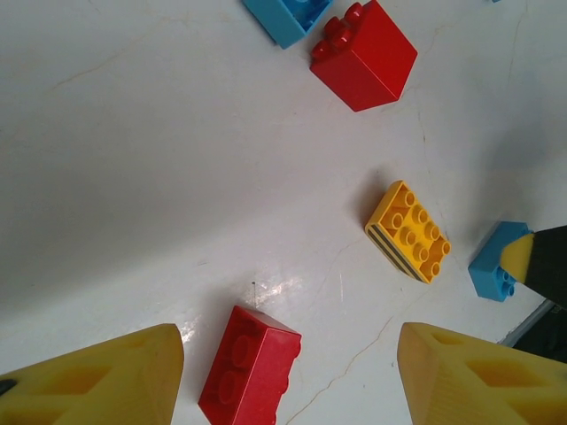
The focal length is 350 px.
Input: Which way would a fan aimed from the small blue brick @ (493, 282) at the red lego @ (365, 57) push the air, right or left as seen by the camera? Answer in JSON.
Output: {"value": "left"}
Input: Which way, left or right in the image, would the red lego @ (365, 57) be shoved if the small blue brick @ (493, 282) were pushed straight into it? Answer in JSON.
Output: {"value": "left"}
Input: If the image were mistakenly rotated a full 360 degrees, which side of centre would the yellow brick @ (402, 229) land on, right or left? Answer in JSON.
Output: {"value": "right"}
Input: Would the lens need a longer focus distance for the red lego @ (365, 57) than for the small blue brick @ (493, 282)? Answer in JSON.
Output: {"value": "no"}
